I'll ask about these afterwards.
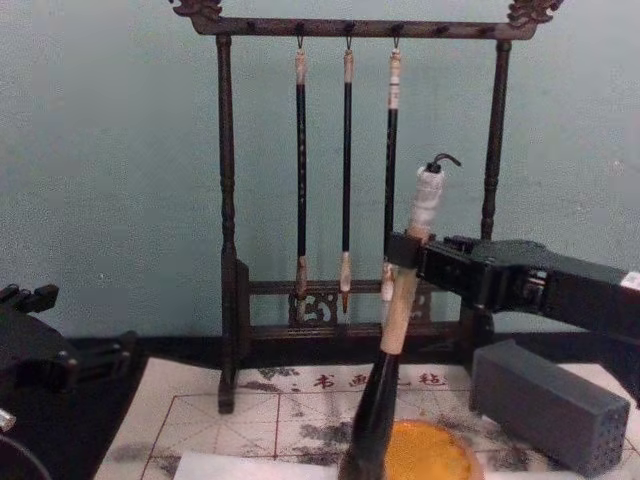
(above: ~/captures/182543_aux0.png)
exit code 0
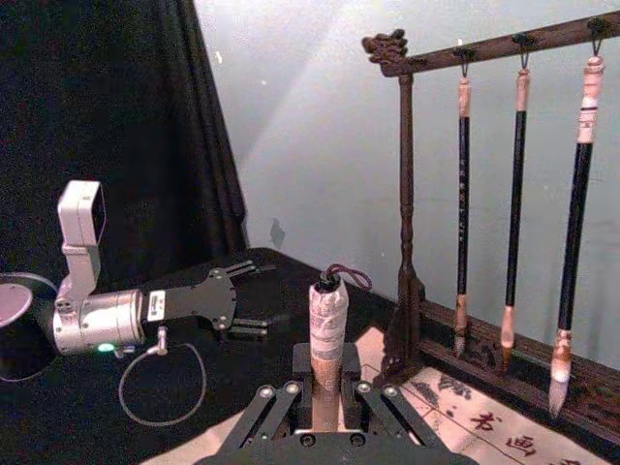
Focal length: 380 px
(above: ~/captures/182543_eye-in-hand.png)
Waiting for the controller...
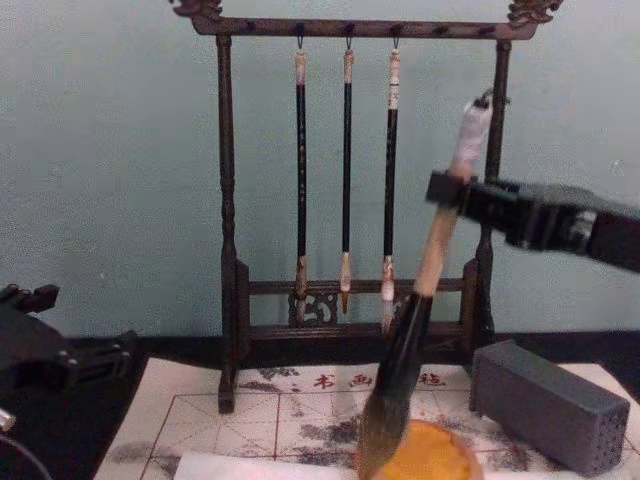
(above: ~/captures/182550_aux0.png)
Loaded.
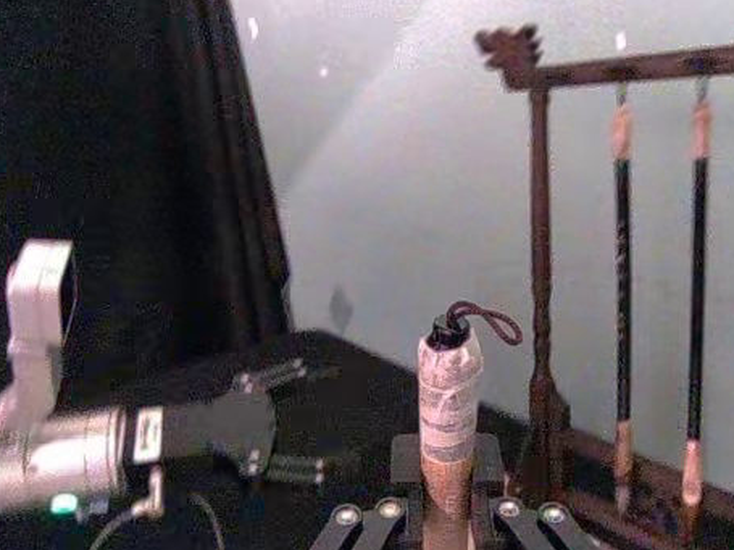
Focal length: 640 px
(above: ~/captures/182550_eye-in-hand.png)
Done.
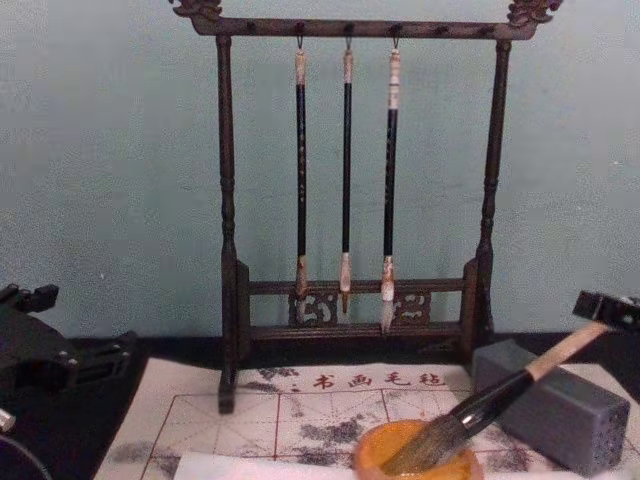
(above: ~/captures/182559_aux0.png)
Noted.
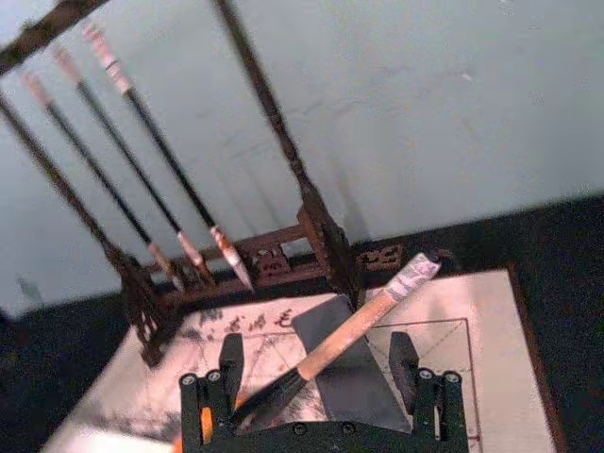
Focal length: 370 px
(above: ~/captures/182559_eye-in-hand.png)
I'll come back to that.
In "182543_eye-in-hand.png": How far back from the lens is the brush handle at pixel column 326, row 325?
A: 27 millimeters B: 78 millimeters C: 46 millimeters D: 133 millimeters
D: 133 millimeters
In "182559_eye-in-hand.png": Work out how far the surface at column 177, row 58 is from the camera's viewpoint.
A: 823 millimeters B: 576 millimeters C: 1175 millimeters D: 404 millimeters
D: 404 millimeters
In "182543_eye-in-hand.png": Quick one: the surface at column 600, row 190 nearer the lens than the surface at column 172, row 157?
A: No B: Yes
B: Yes
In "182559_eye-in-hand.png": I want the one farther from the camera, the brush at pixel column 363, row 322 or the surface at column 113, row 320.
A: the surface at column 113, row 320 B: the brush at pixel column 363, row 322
A: the surface at column 113, row 320
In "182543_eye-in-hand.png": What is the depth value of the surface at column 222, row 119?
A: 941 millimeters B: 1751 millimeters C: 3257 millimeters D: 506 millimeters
A: 941 millimeters
